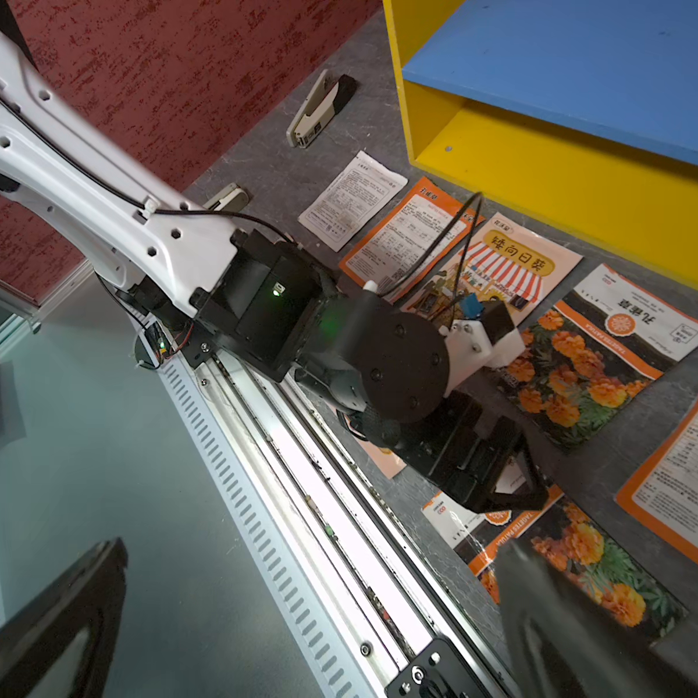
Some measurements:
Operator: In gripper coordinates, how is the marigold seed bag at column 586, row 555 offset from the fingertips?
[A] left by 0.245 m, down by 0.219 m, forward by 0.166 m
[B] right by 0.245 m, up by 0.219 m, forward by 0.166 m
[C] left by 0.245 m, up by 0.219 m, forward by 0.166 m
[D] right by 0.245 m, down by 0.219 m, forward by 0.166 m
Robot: [D] right by 0.245 m, down by 0.219 m, forward by 0.166 m
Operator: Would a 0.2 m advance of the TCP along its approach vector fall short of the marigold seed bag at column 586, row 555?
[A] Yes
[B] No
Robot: [B] No
